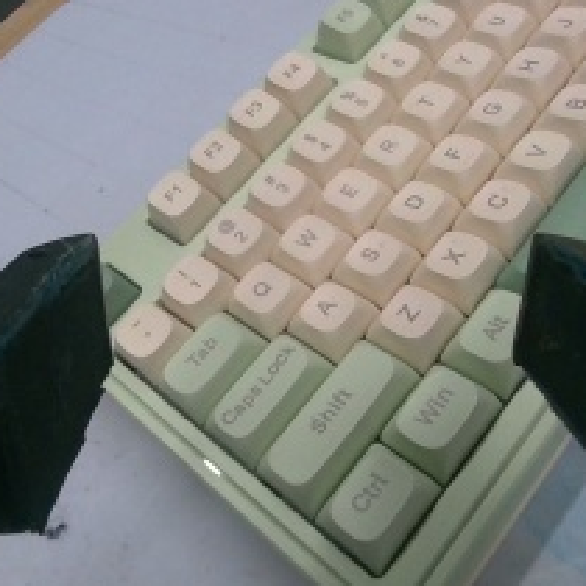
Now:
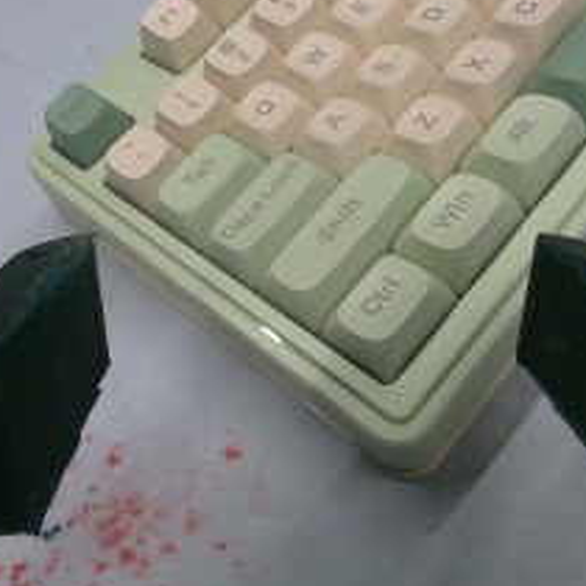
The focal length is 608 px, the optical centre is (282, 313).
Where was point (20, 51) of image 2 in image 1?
[36, 189]
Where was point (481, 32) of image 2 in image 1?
[457, 223]
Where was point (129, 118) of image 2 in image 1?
[137, 288]
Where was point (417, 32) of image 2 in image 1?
[399, 220]
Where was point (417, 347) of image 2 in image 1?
[404, 540]
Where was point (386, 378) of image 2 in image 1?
[376, 570]
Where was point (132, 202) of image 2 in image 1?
[142, 376]
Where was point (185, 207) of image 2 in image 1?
[188, 389]
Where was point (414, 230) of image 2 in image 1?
[399, 424]
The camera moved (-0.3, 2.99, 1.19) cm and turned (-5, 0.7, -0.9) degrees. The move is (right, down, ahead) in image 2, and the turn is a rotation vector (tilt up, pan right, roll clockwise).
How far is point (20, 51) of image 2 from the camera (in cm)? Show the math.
Same point in image 1: (36, 189)
Lens distortion: small
With the camera's turn undone = (36, 189) rotated by (5, -0.7, 0.9) degrees = (24, 128)
Shift in y = 128 - 51 = 77 px
Pixels from centre = 128 - 313 = -185 px
Depth = (focal length · move down - pixels from centre · move ahead) / shift = (608 · 2.99 - (-185) · 1.19) / 77 = (1817.92 - (-220.15)) / 77 = 2038.07 / 77 = 26.5 cm
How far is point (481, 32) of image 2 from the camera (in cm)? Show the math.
Same point in image 1: (457, 223)
Lens distortion: small
With the camera's turn undone = (457, 223) rotated by (5, -0.7, 0.9) degrees = (454, 171)
Shift in y = 171 - 32 = 139 px
Pixels from centre = 171 - 313 = -142 px
Depth = (focal length · move down - pixels from centre · move ahead) / shift = (608 · 2.99 - (-142) · 1.19) / 139 = (1817.92 - (-168.98)) / 139 = 1986.9 / 139 = 14.3 cm
